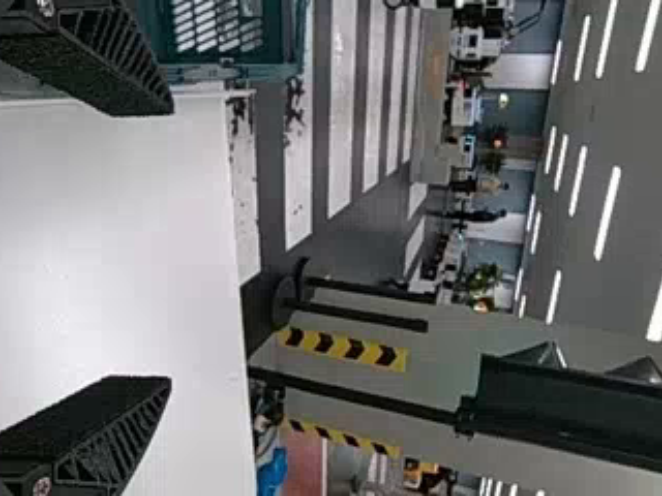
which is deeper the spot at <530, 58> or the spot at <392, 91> The spot at <530, 58>.
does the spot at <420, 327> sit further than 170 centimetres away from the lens Yes.
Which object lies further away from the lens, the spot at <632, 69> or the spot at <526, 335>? The spot at <632, 69>.
